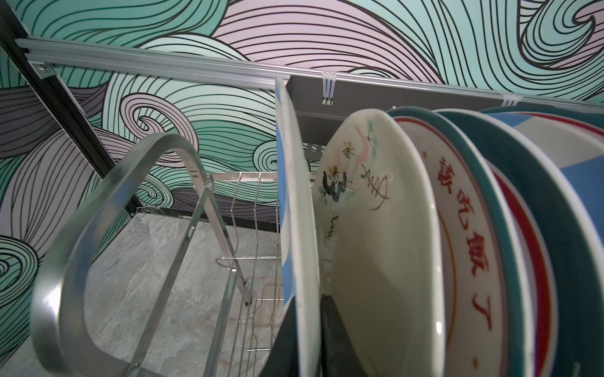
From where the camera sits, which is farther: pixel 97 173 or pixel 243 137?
pixel 97 173

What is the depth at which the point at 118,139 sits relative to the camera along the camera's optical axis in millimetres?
499

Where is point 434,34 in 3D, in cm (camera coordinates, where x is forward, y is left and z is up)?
(30.9, -18.0, 20.6)

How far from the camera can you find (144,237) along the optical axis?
1.818ft

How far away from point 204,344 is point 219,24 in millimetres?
530

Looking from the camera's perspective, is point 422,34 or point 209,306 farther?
point 209,306

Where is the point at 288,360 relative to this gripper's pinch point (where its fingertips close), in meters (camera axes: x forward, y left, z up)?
(-0.034, 0.006, 0.003)

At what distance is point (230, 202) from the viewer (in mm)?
600

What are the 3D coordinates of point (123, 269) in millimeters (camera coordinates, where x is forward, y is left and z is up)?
(494, 438, -183)

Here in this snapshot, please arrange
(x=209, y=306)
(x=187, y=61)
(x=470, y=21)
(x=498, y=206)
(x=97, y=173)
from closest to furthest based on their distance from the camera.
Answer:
(x=498, y=206)
(x=470, y=21)
(x=187, y=61)
(x=209, y=306)
(x=97, y=173)

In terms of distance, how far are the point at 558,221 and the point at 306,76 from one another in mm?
323

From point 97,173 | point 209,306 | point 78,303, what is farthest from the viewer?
point 97,173

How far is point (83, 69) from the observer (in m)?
0.399

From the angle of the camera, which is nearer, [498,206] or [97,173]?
[498,206]

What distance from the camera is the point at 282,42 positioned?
0.339 meters

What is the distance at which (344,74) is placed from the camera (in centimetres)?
34.3

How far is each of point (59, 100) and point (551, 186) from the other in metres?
0.702

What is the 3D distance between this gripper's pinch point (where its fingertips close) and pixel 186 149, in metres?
0.158

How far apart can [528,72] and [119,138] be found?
0.802 meters

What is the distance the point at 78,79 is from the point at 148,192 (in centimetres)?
28.8

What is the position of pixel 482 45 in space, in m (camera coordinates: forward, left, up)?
(0.309, -0.250, 0.192)

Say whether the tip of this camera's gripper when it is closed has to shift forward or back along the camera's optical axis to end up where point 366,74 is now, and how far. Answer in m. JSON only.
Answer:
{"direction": "forward", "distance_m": 0.261}

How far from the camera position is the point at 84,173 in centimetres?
50.1

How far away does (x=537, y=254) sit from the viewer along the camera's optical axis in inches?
3.28

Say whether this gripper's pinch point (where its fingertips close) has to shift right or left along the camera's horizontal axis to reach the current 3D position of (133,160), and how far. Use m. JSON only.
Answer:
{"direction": "left", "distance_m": 0.113}

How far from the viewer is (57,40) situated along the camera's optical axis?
1.202ft

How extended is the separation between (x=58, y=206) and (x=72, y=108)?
7.94 inches
